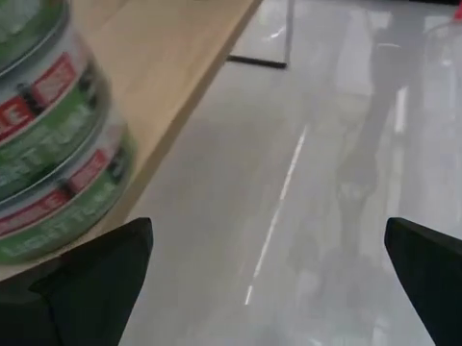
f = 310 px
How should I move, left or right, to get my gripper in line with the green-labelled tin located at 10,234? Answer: left
